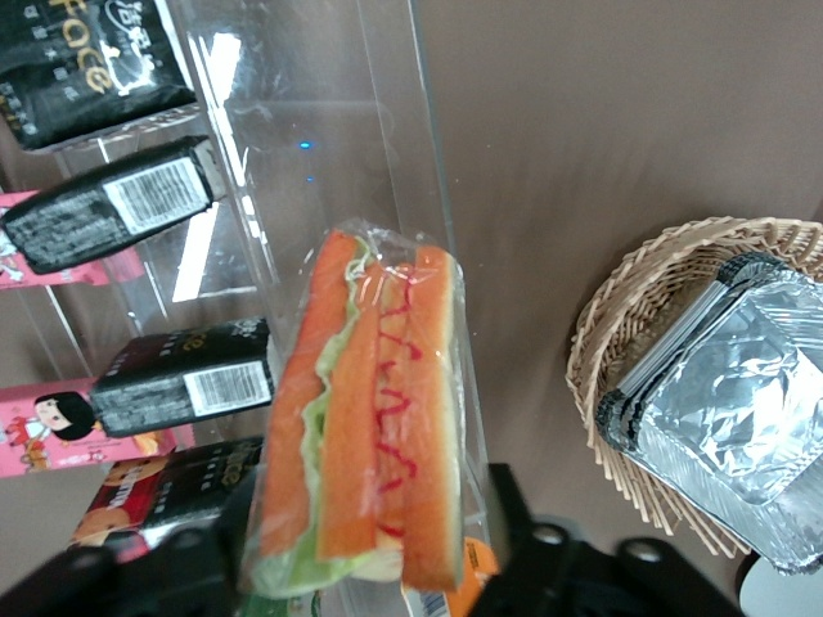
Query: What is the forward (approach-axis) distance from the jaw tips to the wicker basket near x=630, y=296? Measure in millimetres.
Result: Approximately 167 mm.
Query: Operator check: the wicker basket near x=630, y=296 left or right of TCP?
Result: Right.
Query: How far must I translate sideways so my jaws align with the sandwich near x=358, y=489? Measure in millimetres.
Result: Left: 3 mm.
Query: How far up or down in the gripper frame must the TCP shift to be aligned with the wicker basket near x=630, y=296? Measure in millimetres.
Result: Up: 41 mm.
